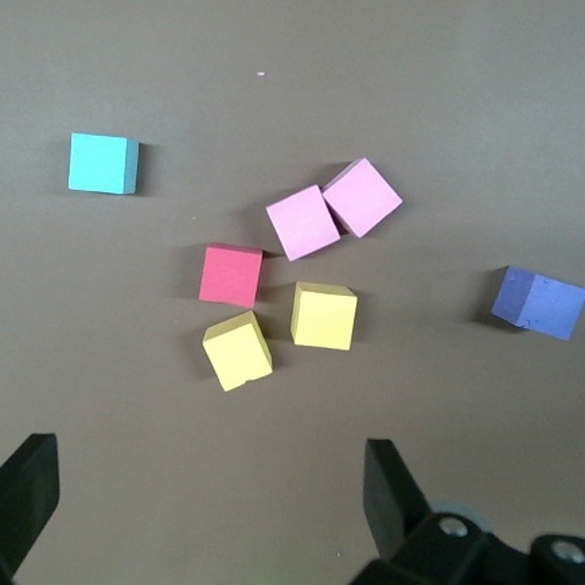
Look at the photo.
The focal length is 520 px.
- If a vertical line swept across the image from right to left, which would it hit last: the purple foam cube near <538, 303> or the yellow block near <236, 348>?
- the yellow block
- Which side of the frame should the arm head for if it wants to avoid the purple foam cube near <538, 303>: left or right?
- left
